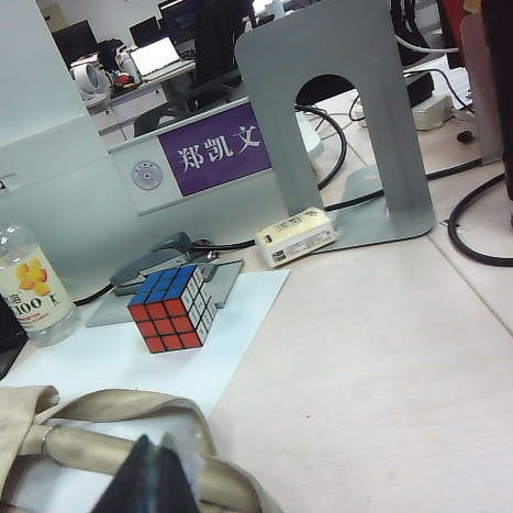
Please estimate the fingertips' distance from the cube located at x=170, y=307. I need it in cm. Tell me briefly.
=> Approximately 35.6 centimeters.
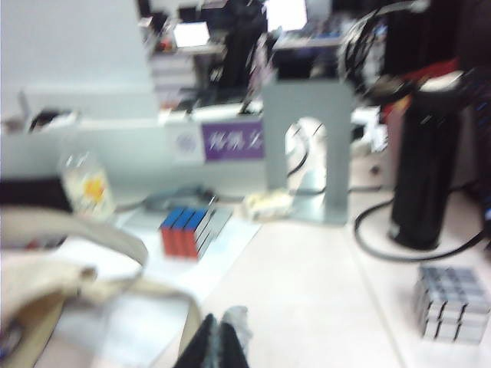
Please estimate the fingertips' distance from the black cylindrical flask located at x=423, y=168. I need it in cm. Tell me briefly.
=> Approximately 44.7 centimeters.
